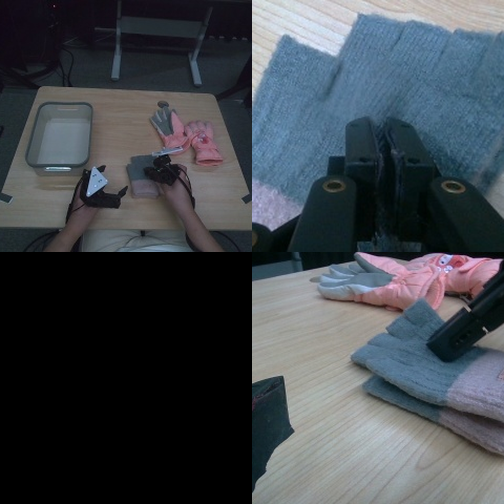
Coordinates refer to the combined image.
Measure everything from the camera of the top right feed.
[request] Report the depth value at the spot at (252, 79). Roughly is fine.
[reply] 6 in
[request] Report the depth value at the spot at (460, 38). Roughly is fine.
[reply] 5 in
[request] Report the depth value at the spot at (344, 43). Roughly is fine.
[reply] 6 in
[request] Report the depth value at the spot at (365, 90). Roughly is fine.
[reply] 4 in
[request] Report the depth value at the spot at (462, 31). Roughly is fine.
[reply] 5 in
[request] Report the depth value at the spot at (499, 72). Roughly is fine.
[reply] 4 in
